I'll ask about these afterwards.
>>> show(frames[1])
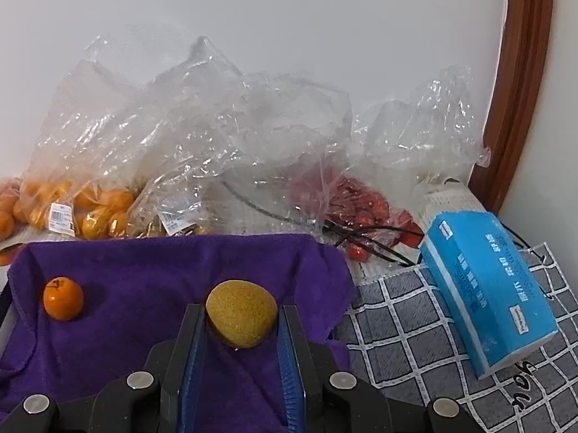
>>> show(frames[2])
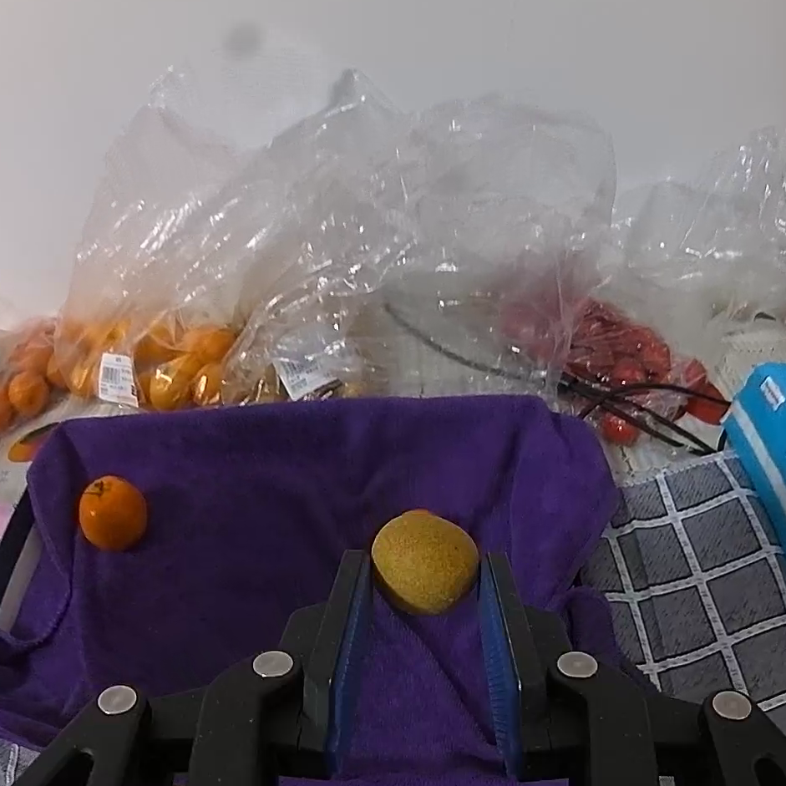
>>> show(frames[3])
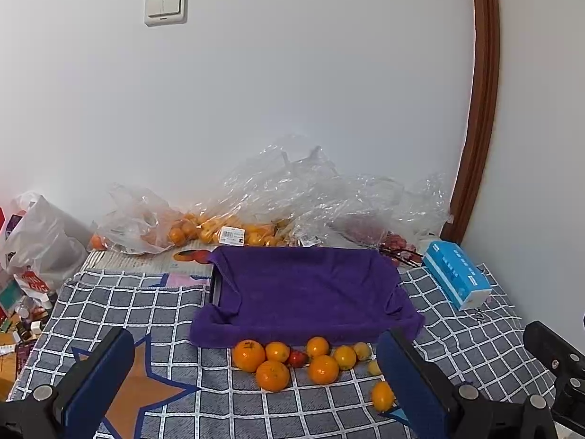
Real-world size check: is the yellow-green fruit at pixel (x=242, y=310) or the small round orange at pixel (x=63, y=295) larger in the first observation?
the small round orange

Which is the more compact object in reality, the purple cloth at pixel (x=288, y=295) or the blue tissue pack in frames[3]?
the blue tissue pack

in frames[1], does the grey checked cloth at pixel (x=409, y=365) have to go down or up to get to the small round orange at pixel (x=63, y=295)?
up

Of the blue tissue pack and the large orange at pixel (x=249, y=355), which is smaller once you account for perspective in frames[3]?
the large orange

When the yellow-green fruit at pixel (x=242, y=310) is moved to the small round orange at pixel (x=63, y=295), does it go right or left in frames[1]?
left

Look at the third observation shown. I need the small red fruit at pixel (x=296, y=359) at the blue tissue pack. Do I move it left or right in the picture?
right

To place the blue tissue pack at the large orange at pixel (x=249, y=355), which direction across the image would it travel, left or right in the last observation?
left

